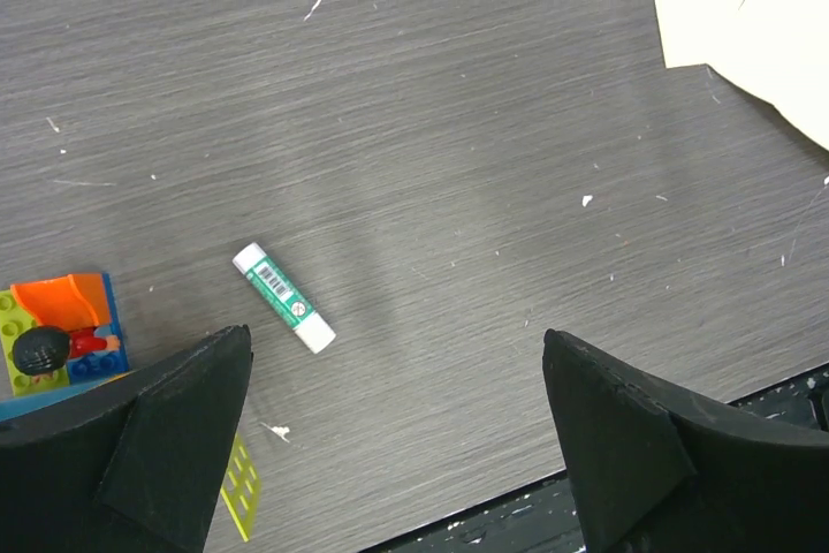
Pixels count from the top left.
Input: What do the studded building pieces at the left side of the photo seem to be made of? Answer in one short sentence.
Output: They seem to be made of plastic.
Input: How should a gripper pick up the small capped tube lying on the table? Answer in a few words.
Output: Grip gently across its middle.
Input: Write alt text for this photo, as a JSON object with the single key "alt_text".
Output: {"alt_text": "A green and white tube lies on a grey wood-grain surface between two dark gripper fingers, with colourful toy bricks at the left."}
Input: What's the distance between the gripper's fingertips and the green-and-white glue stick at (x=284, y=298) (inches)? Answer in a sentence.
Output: The distance separating the green-and-white glue stick at (x=284, y=298) from the fingertips is 7.3 inches.
